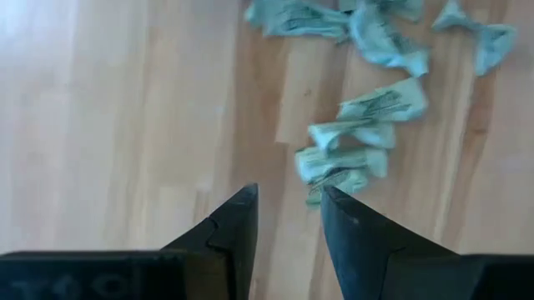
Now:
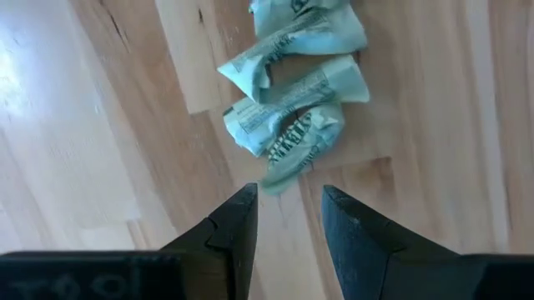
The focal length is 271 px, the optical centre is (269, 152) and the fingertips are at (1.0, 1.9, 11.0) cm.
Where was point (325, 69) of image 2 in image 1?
[367, 152]
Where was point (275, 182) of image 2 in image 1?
[313, 203]
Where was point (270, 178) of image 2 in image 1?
[310, 200]
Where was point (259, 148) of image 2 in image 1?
[310, 179]
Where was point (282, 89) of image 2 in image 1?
[341, 152]
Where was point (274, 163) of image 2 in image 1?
[315, 192]
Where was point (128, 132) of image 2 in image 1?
[231, 135]
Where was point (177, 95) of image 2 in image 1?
[274, 127]
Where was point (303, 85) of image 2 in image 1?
[352, 155]
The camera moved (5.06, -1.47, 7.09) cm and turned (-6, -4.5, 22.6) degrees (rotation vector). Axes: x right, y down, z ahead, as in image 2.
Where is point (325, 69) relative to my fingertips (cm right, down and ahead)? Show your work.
Same point in image 1: (367, 152)
Lens distortion: small
With the camera's turn undone = (367, 152) rotated by (6, 4.5, -22.6) degrees = (379, 80)
Shift in x = 379 - 325 = 54 px
Pixels from centre = 379 - 269 = 110 px
Depth = (focal length * move right - pixels from centre * move ahead) / shift = (271 * 5.06 - 110 * 7.09) / 54 = (1371.26 - 779.9) / 54 = 591.36 / 54 = 11.0 cm
Right of the camera = (x - centre x) * depth / focal length = (325 - 269) * 11.0 / 271 = 2.3 cm
Down from the camera = (y - centre y) * depth / focal length = (69 - 152) * 11.0 / 271 = -3.4 cm
Offset = (right, down, depth) - fingertips = (2.3, -3.4, 11.0) - (1.0, 1.9, 11.0) = (1.3, -5.3, 0.0) cm
Would closing now pinch that exact spot? no
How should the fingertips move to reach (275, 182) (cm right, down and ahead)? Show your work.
Same point in image 1: (313, 203)
Lens distortion: small
With the camera's turn undone = (313, 203) rotated by (6, 4.5, -22.6) degrees = (345, 150)
Shift in x = 345 - 275 = 70 px
Pixels from centre = 345 - 269 = 76 px
Depth = (focal length * move right - pixels from centre * move ahead) / shift = (271 * 5.06 - 76 * 7.09) / 70 = (1371.26 - 538.84) / 70 = 832.42 / 70 = 11.9 cm
Right of the camera = (x - centre x) * depth / focal length = (275 - 269) * 11.9 / 271 = 0.3 cm
Down from the camera = (y - centre y) * depth / focal length = (182 - 152) * 11.9 / 271 = 1.3 cm
Offset = (right, down, depth) - fingertips = (0.3, 1.3, 11.9) - (1.0, 1.9, 11.0) = (-0.7, -0.6, 0.9) cm
Would closing now pinch that exact spot? maybe
